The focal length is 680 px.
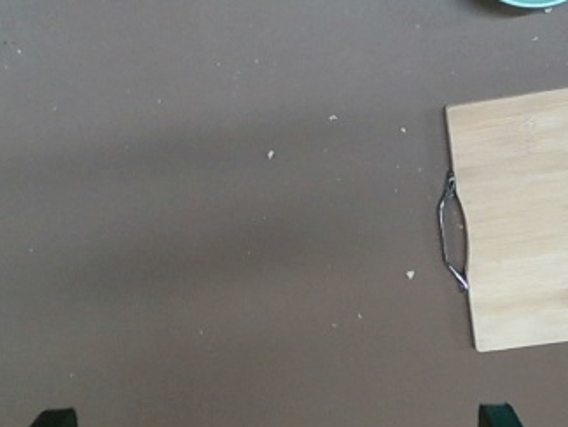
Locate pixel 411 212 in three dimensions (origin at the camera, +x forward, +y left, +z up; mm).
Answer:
(624, -119, 1)

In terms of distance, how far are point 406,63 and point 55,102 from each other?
32.4 cm

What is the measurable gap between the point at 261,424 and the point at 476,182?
32.6 centimetres

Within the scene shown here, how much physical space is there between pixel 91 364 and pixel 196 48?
1.101 feet

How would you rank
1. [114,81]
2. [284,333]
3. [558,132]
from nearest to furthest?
[558,132]
[114,81]
[284,333]

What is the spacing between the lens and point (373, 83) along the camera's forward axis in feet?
1.953

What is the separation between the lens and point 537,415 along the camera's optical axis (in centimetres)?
66.4

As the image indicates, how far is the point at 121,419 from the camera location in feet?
2.350

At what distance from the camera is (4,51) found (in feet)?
2.052

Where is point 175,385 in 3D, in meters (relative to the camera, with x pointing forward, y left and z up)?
(0.699, 0.108, -0.172)

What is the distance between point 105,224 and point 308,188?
198 mm

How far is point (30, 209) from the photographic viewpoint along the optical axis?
2.178 feet

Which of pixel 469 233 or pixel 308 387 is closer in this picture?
pixel 469 233

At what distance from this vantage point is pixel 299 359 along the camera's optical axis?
676 millimetres

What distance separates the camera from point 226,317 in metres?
0.673

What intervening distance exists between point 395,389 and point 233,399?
0.535 ft

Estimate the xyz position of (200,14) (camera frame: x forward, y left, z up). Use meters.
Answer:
(0.596, 0.074, 0.176)

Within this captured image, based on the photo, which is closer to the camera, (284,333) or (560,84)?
(560,84)

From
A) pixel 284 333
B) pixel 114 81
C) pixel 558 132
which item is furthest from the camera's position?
pixel 284 333

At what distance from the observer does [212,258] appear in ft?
2.156

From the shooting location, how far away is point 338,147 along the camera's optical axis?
61.5cm

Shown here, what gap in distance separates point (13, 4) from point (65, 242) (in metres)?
0.226

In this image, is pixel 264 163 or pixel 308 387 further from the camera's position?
pixel 308 387
